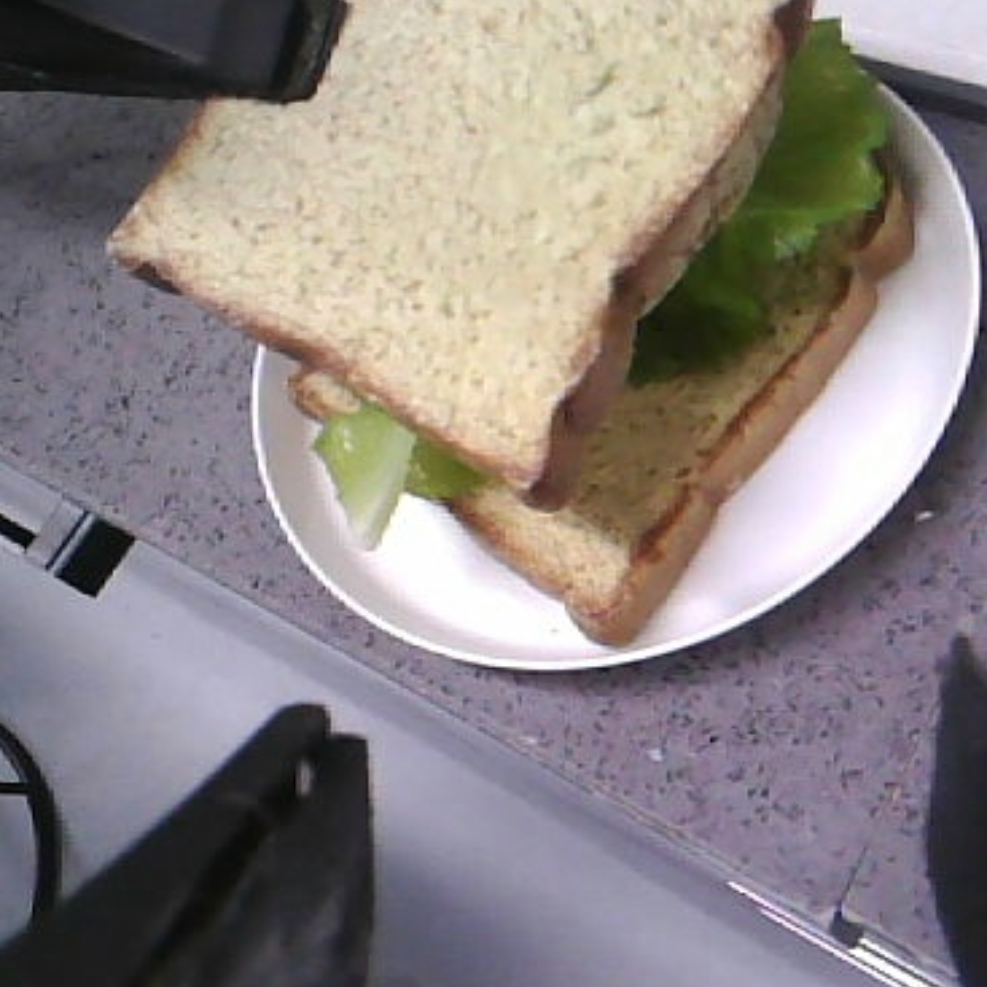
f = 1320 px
Q: Along the approach direction, how far is the plate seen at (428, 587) past the fingertips? (in metres)
A: 0.187 meters.
Q: left/right distance from the fingertips to the plate
(in metres)
A: 0.049 meters left.
